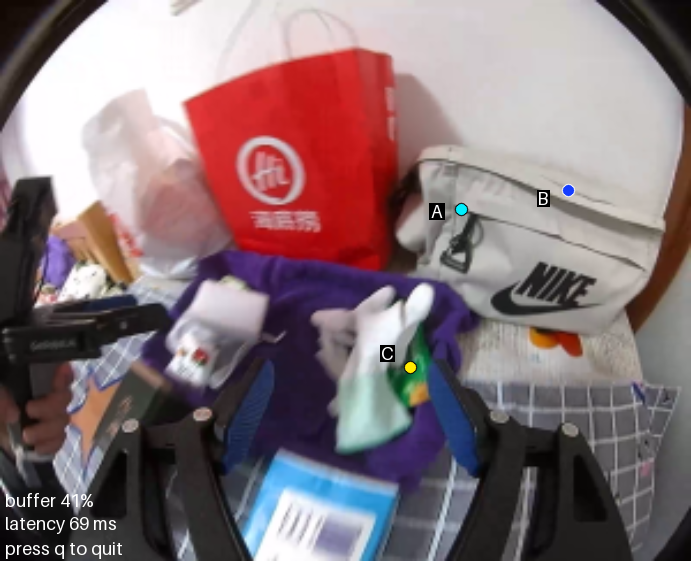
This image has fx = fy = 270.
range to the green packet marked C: 23.1 cm
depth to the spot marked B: 18.2 cm
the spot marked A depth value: 23.5 cm
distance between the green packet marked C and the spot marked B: 24.0 cm
